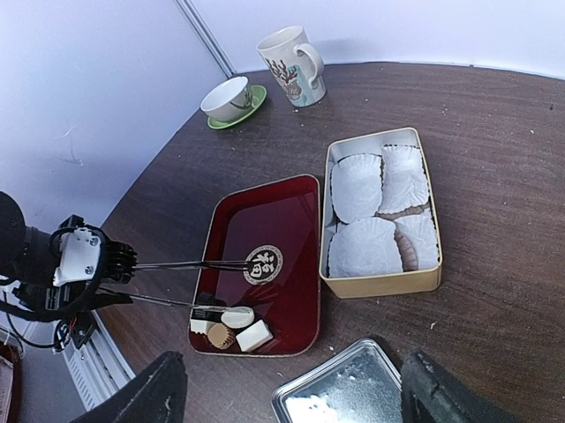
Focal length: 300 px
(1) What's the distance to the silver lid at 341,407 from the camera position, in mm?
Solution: about 231 mm
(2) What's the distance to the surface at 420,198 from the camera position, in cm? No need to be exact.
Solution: about 32 cm
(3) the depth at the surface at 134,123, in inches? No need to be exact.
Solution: about 27 in
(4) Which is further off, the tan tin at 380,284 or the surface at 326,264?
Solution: the surface at 326,264
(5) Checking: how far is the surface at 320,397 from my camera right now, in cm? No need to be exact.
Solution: about 25 cm
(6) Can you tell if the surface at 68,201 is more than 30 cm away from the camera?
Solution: yes
